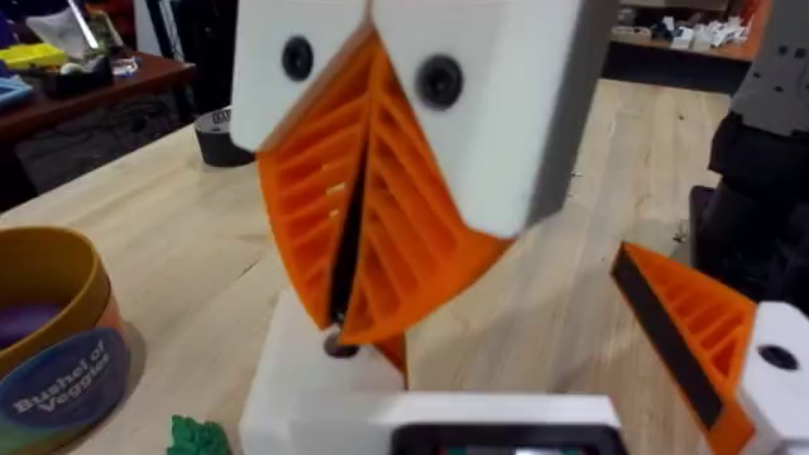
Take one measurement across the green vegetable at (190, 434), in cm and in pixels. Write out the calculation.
Actual span ≈ 3.3 cm
Edges: (171, 434), (226, 434)
Span in pixels = 226 - 171 = 55 px
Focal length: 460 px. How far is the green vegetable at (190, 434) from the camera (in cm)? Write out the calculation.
Distance from the camera = focal length × actual span / span in pixels = 460 × 3.3 / 55 = 27.6 cm
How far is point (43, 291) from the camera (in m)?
0.355
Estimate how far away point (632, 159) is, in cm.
61.6
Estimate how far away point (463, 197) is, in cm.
11.0
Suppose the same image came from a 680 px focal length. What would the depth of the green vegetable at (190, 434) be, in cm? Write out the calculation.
Distance from the camera = focal length × actual span / span in pixels = 680 × 3.3 / 55 = 40.8 cm
